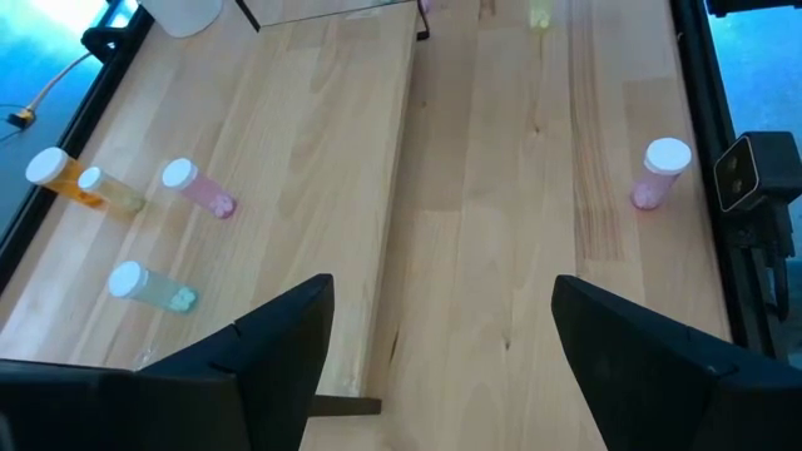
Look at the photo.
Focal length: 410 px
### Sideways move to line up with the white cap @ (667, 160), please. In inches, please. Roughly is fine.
The TCP must translate sideways to align with the white cap @ (667, 160), by 7 inches to the right.

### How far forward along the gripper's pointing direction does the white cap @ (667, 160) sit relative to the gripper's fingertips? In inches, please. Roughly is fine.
Along where the gripper points, the separation between its tips and the white cap @ (667, 160) is 7 inches.

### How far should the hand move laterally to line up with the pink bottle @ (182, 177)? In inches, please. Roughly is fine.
I need to move sideways to line up with the pink bottle @ (182, 177), and the move is 7 inches to the left.

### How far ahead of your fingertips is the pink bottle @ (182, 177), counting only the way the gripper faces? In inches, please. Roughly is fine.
The forward offset of the pink bottle @ (182, 177) from the gripper's fingertips along the approach axis is 9 inches.

